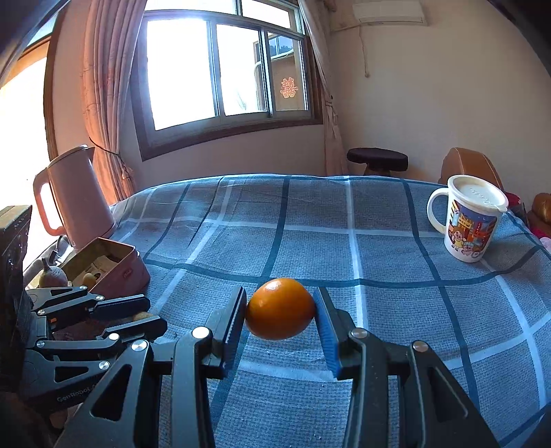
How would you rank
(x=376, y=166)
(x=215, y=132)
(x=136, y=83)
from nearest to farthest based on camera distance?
(x=136, y=83) < (x=215, y=132) < (x=376, y=166)

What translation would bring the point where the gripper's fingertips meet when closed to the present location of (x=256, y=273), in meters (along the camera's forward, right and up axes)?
(0.114, -0.026, -0.005)

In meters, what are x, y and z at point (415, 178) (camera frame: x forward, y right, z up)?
(1.870, 1.480, 0.638)

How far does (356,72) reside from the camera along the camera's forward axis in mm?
1683

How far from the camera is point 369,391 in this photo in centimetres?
4.6

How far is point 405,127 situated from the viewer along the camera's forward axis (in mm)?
1680

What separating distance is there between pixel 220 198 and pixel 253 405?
0.324 metres

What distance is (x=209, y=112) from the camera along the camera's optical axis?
1.237 metres

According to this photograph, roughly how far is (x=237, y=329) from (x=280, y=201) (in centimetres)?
26.7

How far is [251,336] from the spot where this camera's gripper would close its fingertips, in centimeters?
6.9

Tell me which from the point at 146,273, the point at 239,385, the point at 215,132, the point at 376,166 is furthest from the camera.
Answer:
the point at 376,166

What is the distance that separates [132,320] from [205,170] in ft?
4.263

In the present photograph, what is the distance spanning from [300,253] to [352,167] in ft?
7.257

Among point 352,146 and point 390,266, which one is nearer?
point 390,266

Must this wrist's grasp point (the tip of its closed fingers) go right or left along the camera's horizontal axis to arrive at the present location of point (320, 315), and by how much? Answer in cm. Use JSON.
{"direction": "right", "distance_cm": 2.0}

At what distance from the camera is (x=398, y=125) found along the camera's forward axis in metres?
1.715

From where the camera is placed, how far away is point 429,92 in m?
1.291

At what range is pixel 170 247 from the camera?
0.307 metres

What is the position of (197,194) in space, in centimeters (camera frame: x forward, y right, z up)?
(38.2, -15.6, 8.2)

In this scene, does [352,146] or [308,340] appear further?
[352,146]

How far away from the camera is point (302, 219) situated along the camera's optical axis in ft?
1.032

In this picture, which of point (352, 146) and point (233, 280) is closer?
point (233, 280)

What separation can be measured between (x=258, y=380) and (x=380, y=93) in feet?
8.160

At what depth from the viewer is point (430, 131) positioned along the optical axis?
1.506 m

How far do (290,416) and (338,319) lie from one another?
0.089m

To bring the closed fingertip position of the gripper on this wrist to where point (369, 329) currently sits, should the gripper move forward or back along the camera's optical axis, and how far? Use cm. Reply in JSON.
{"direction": "forward", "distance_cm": 2.8}

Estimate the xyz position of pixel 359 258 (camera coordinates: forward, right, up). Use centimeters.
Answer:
(24.2, 9.8, -2.5)
